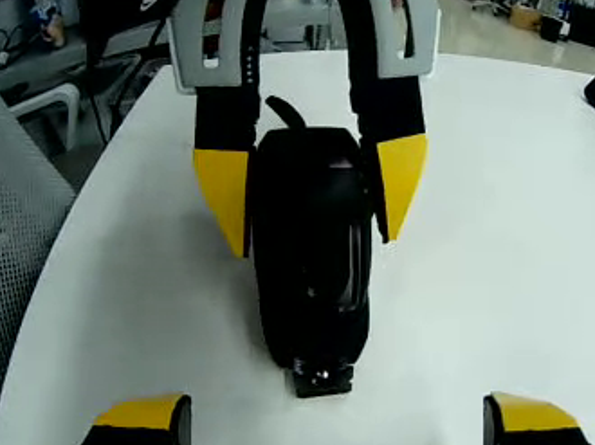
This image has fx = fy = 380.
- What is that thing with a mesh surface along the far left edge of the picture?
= It looks like a grey chair back.
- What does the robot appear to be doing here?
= It seems to be picking up or setting down a black object on a white table.
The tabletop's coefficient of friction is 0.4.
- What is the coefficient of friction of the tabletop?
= It's 0.4.
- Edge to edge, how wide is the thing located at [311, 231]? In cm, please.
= 4.3
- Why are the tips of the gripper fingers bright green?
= They're yellow, not green.
